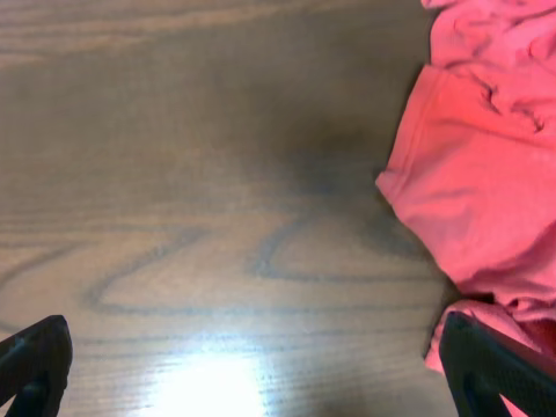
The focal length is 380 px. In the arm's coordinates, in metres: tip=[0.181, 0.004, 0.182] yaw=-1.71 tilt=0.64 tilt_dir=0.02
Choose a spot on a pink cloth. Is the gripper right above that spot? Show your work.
Pink cloth: pixel (502, 183)
Where the gripper would land: (283, 304)
Error right in the picture ≈ 0.156 m
Error up in the picture ≈ 0.088 m
Picture right, in the arm's axes = (cos(yaw), sin(yaw)) = (cos(-1.71), sin(-1.71)) = (-0.139, -0.990)
Picture up, in the arm's axes = (-sin(yaw), cos(yaw)) = (0.990, -0.139)
Move = error right × picture right + error up × picture up = 0.156 × (-0.139, -0.990) + 0.088 × (0.990, -0.139) = (0.065, -0.167) m
New position = tip + move = (0.181, 0.004) + (0.065, -0.167) = (0.246, -0.163) m
Distance to move = √(0.065² + (-0.167)²) = 0.179 m
Lined up (within 0.02 m)? 0.179 ≥ 0.02, so no
